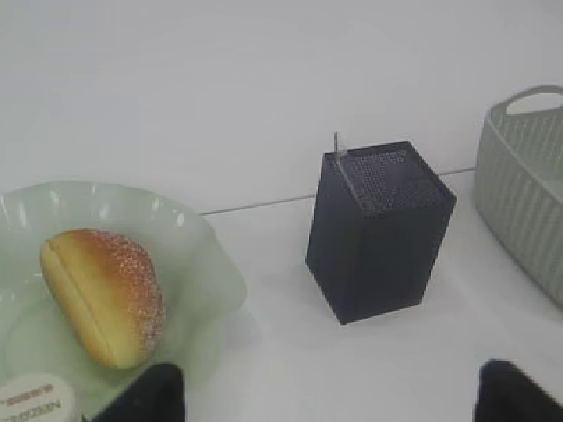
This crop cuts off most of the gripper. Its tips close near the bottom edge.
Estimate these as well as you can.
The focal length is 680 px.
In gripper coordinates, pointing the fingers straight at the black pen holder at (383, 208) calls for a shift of 38 mm right and 75 mm down.
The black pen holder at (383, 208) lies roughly 332 mm from the fingertips.
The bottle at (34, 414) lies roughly 170 mm from the fingertips.
